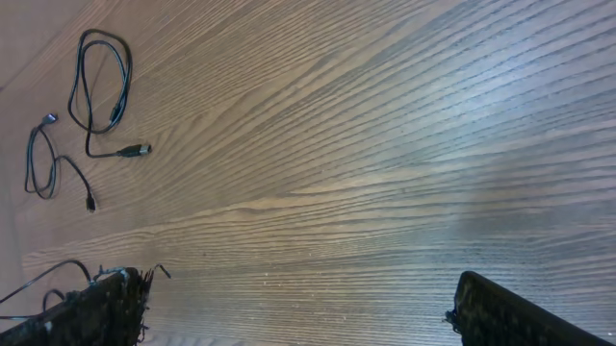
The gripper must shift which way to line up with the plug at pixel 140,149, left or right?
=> Left.
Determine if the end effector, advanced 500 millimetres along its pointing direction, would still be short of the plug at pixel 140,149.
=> No.
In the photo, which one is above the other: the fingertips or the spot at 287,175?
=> The spot at 287,175.
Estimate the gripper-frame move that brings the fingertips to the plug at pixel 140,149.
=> Left 237 millimetres, then down 84 millimetres, then forward 341 millimetres.
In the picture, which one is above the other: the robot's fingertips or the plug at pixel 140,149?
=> The plug at pixel 140,149.
